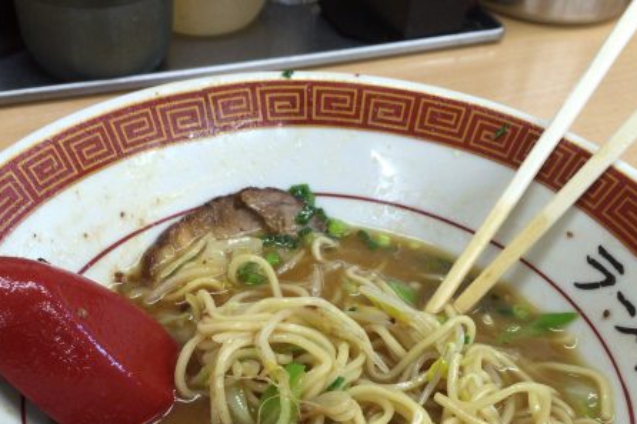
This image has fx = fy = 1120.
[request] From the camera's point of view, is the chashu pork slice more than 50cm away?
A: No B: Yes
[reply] A: No
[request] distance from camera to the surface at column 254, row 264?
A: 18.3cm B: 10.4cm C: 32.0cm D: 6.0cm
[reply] C: 32.0cm
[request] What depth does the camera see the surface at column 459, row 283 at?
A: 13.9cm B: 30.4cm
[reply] B: 30.4cm
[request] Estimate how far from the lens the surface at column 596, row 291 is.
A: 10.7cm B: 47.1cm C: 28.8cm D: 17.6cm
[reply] C: 28.8cm
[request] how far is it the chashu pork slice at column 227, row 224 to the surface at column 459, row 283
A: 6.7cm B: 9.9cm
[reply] A: 6.7cm
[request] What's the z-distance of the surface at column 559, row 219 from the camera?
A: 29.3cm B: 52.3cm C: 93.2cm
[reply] A: 29.3cm
